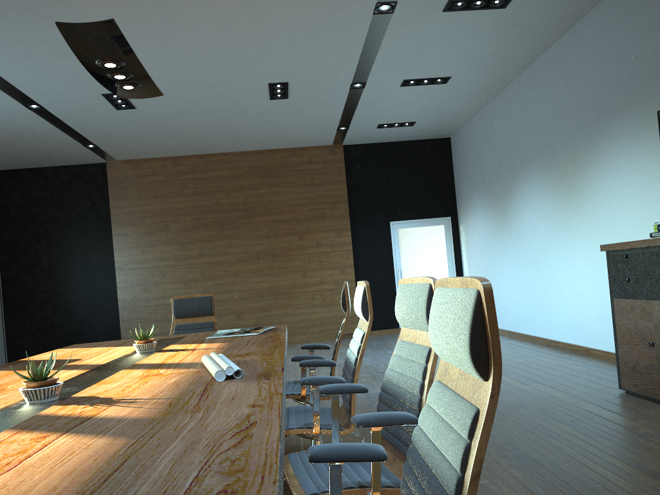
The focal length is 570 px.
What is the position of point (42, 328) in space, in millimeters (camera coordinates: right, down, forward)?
(-5302, 1006, 10543)

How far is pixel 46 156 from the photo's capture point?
9898 millimetres

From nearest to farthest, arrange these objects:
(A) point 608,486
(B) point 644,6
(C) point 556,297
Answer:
(A) point 608,486 → (B) point 644,6 → (C) point 556,297

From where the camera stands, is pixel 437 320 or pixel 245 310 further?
pixel 245 310

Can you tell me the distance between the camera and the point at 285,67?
680cm

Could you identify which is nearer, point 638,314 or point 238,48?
point 638,314

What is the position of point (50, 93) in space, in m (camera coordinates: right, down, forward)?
(-3.40, -2.20, 6.95)

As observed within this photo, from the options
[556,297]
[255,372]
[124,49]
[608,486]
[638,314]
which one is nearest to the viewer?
[255,372]

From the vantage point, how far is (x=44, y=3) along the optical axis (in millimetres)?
4873

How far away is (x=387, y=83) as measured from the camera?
7694 mm

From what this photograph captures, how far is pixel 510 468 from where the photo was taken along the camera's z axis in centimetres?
319

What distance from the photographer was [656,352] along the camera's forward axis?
4.23 m

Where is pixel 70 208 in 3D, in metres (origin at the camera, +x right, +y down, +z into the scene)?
(-4.82, -1.22, 10.62)

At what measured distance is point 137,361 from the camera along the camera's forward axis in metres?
3.10

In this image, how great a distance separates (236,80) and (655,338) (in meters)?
5.41

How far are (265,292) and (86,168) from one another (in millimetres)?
4055

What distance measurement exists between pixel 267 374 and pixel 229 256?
342 inches

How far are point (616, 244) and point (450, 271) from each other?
655 centimetres

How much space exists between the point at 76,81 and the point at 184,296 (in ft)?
10.6

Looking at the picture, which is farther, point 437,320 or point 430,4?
point 430,4

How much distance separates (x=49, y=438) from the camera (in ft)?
4.86

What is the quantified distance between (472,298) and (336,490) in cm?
75

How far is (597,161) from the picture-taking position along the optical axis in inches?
241
